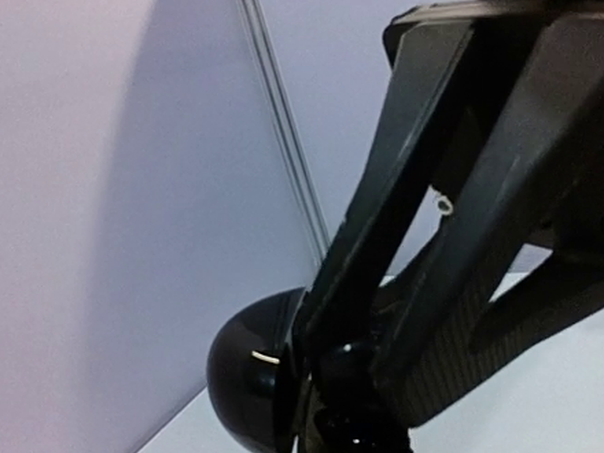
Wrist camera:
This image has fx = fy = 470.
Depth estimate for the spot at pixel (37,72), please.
21.0 inches
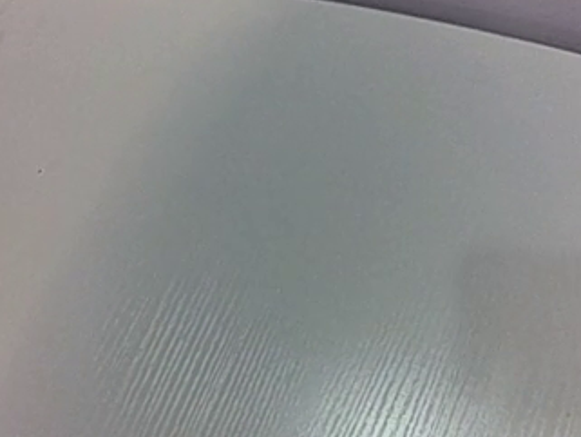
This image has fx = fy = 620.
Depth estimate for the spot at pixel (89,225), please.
15.5 inches
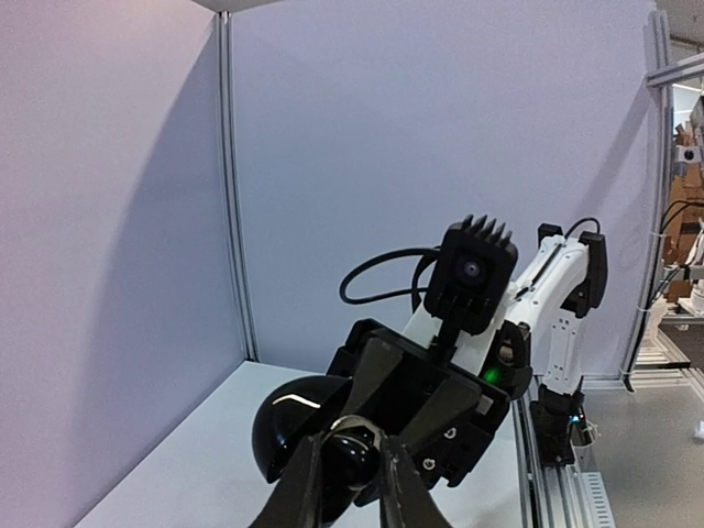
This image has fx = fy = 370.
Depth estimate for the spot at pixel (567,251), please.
16.0 inches
